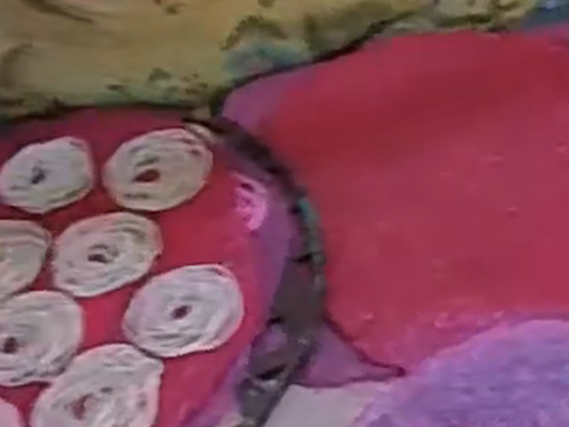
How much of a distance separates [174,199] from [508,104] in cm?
26.3

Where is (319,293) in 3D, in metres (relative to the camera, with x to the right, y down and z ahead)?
(0.024, 0.055, 0.701)

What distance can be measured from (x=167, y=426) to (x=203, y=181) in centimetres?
21.9

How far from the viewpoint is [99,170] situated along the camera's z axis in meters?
0.832

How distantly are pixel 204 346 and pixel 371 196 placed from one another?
0.544 feet

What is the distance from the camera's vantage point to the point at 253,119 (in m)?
0.856

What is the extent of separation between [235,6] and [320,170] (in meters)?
0.218

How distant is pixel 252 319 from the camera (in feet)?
2.279

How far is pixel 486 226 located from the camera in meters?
0.704

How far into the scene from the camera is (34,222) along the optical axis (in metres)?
0.796

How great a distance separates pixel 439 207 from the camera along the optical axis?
0.725 metres

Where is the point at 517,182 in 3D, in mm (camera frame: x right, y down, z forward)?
(168, -23, 723)

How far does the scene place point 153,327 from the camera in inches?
27.51

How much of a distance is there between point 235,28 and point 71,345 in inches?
14.15

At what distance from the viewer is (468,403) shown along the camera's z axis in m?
0.619

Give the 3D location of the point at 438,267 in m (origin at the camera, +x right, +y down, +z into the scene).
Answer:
(0.105, 0.037, 0.693)

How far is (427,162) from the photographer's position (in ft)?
2.485

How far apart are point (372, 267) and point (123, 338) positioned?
172 mm
